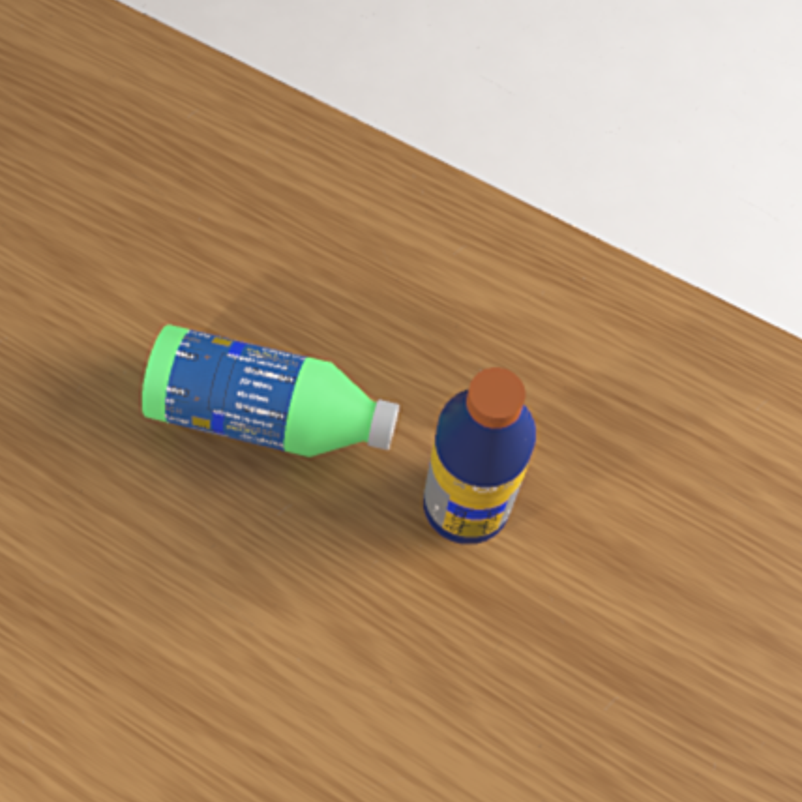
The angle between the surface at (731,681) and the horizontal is 0°.
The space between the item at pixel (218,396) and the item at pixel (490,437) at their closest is 29 mm.
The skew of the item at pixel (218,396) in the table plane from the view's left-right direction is 13°.
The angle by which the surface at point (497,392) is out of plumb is 90°.
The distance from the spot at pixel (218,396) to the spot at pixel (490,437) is 189 mm.
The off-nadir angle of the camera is 26°.
